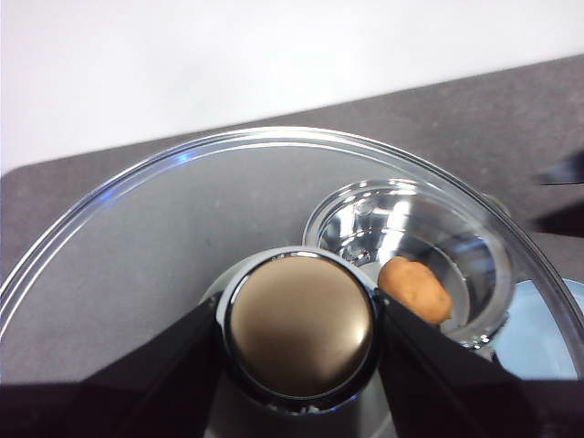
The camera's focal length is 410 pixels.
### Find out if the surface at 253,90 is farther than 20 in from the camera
Yes

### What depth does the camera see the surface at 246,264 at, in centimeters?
Approximately 12.2 cm

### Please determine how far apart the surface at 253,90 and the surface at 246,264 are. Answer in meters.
Approximately 0.750 m

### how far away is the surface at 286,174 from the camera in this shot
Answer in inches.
Approximately 26.1 in

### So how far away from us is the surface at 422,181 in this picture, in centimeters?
Approximately 24.7 cm

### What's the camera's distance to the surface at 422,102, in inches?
Approximately 35.2 in

